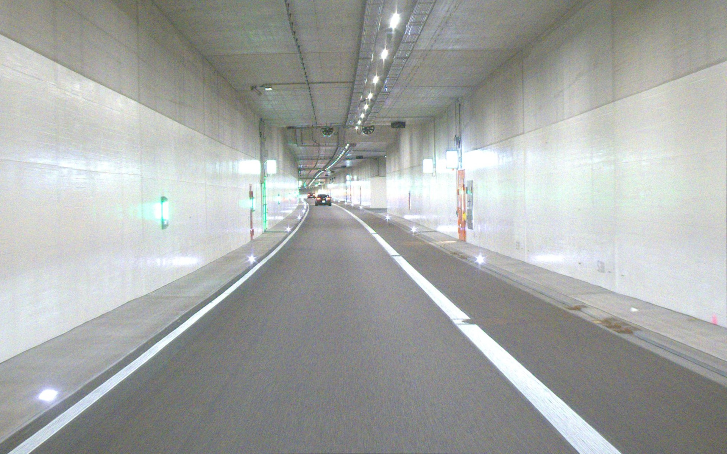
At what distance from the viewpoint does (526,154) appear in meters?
32.2

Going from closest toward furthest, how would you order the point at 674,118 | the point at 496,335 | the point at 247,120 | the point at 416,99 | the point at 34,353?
the point at 34,353
the point at 496,335
the point at 674,118
the point at 247,120
the point at 416,99

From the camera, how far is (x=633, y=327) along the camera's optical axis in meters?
15.5

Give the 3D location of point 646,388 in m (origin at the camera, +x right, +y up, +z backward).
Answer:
(2.30, -1.33, -10.45)

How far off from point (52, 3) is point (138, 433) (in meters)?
6.78

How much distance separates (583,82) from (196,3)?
7.33 m

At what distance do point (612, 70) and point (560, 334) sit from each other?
8.21 m

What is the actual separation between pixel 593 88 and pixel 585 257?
3284 millimetres

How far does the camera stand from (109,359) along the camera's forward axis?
39.9ft

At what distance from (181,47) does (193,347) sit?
12.4m

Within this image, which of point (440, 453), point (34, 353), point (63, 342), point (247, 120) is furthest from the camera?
point (247, 120)

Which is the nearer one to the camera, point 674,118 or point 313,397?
point 313,397

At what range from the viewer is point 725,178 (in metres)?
15.0

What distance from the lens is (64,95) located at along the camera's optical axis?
14.3 m

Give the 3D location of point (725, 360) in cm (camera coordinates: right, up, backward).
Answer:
(338, -127, -1203)

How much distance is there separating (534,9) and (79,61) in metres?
11.6

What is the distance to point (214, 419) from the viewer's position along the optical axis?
9.12 metres

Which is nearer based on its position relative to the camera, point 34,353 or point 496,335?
point 34,353

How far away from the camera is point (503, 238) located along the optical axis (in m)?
36.8

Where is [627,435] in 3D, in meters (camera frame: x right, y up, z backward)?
(1.72, -1.37, -8.37)

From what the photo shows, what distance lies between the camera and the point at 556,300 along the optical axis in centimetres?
1932

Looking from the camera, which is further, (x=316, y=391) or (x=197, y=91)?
(x=197, y=91)

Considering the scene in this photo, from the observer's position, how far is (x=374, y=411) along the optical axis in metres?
9.30
